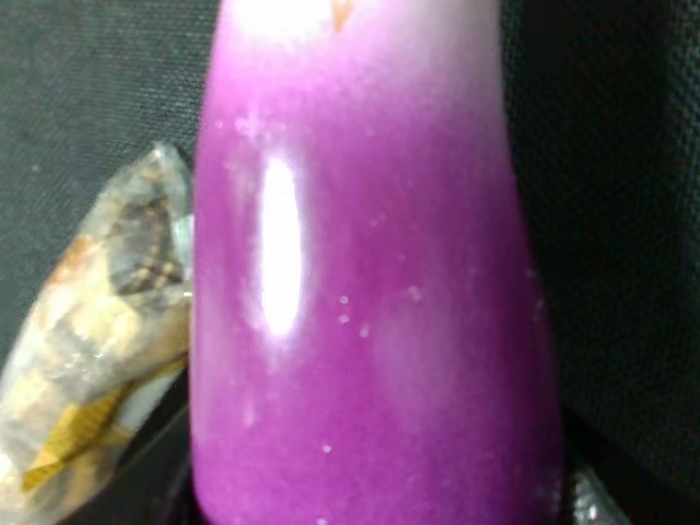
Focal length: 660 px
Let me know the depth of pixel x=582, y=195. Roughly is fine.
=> roughly 129 millimetres
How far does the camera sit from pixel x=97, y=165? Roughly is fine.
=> roughly 185 millimetres
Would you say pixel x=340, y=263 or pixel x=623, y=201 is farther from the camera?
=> pixel x=623, y=201
